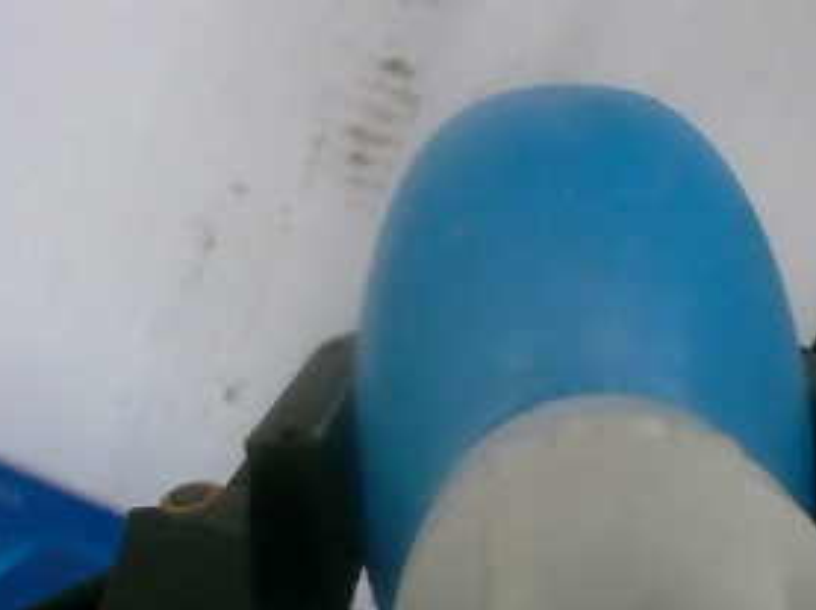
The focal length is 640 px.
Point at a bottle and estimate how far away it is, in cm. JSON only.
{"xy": [581, 399], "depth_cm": 7.0}
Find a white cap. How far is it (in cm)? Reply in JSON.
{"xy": [625, 576], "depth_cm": 5.5}
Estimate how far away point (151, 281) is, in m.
0.316
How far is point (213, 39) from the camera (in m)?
0.298
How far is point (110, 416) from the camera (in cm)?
32.8
